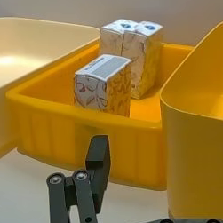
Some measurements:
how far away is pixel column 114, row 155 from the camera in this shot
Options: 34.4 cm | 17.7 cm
34.4 cm
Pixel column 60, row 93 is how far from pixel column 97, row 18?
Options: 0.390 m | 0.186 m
0.186 m
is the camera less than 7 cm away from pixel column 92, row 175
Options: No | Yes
No
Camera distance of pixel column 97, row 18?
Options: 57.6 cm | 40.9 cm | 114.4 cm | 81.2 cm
57.6 cm
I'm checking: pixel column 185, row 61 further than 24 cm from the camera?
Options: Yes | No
Yes
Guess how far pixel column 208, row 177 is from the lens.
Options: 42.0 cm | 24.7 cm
24.7 cm
